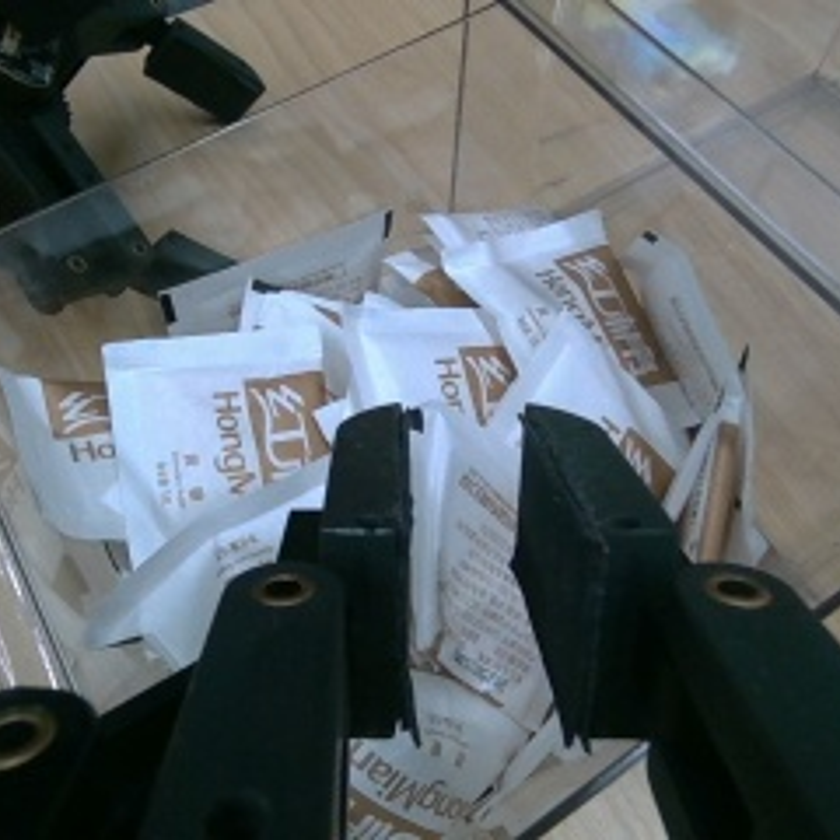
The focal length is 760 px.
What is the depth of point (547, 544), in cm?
8.8
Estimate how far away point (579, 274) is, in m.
0.201
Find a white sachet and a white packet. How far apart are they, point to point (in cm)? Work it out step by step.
White sachet: pixel (57, 411), depth ≈ 17.7 cm
White packet: pixel (215, 393), depth ≈ 17.2 cm
Offset across the image ≈ 3.8 cm
Depth offset = 17.7 - 17.2 = 0.5 cm
Total distance = √(offset across the image² + depth offset²) = √(3.8² + 0.5²) = 3.8 cm
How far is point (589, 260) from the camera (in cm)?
20.5
